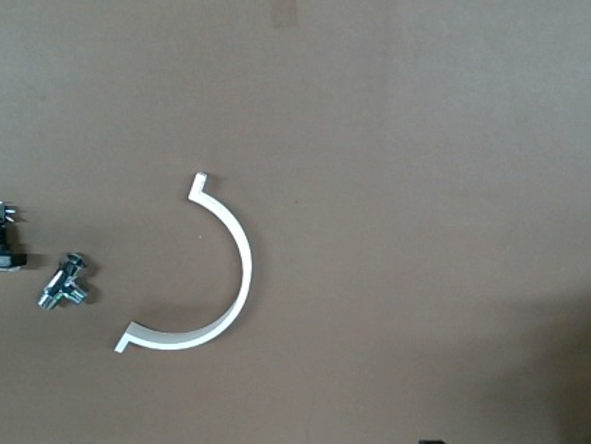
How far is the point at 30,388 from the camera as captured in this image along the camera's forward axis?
55.0 centimetres

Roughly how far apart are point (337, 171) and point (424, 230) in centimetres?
10.5

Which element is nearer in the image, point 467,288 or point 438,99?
point 438,99

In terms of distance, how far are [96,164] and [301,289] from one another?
23.1 cm

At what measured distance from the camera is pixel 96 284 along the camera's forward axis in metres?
0.534

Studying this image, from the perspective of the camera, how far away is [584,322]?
22.21 inches

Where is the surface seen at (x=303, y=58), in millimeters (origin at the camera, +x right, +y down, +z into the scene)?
(7, -148, 505)

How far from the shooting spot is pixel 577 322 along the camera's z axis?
0.564m

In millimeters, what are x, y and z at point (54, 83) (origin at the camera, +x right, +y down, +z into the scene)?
(-220, -125, 500)

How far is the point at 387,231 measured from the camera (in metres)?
0.538

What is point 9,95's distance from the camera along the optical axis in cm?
50.1

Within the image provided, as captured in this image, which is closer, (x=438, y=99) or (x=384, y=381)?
(x=438, y=99)

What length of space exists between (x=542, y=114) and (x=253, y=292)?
0.327 m

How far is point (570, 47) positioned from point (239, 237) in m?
0.357

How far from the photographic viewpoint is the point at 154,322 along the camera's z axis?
1.785 ft

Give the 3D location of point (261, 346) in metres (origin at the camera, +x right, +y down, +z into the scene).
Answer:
(-0.036, 0.127, 0.554)

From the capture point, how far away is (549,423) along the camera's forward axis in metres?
0.584

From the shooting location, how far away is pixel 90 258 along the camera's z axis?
0.530 metres

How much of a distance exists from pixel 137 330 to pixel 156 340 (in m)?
0.022

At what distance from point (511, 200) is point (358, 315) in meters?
0.189

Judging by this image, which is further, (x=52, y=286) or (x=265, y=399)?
(x=265, y=399)
